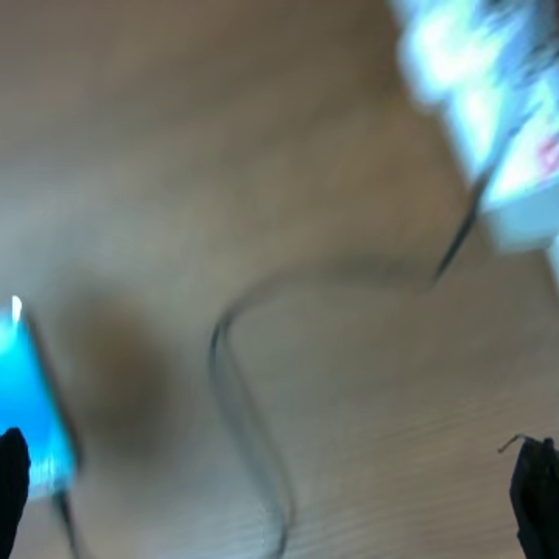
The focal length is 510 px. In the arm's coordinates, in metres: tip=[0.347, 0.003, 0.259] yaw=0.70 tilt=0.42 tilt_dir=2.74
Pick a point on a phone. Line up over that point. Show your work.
Phone: at (5, 371)
Where the gripper would land: (349, 307)
Error right in the picture ≈ -0.281 m
Error up in the picture ≈ -0.062 m
Picture right, in the arm's axes = (cos(yaw), sin(yaw)) = (cos(0.70), sin(0.70)) = (0.765, 0.644)
Picture up, in the arm's axes = (-sin(yaw), cos(yaw)) = (-0.644, 0.765)
Move = error right * picture right + error up * picture up = -0.281 * (0.765, 0.644) + (-0.062) * (-0.644, 0.765) = (-0.175, -0.228) m
New position = tip + move = (0.347, 0.003) + (-0.175, -0.228) = (0.172, -0.225) m
Length of the move = sqrt((-0.175)^2 + (-0.228)^2) = 0.287 m
Lined up before moving (within 0.02 m)? 0.287 >= 0.02, so no
